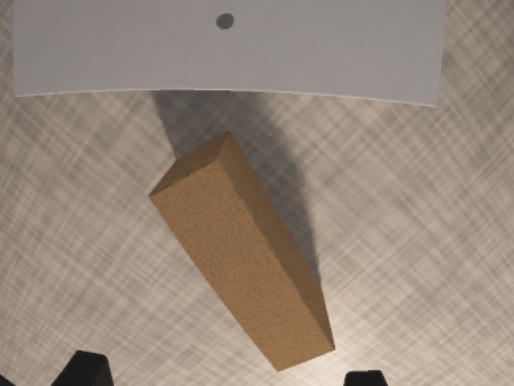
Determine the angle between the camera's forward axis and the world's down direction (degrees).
21

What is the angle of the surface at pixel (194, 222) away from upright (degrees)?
90

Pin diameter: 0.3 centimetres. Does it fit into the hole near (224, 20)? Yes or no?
Yes.

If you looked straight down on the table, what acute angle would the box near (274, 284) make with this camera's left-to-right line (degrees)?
61

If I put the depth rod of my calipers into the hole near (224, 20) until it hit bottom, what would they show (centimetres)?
0.4

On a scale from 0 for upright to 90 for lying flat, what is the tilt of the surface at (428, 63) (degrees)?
90

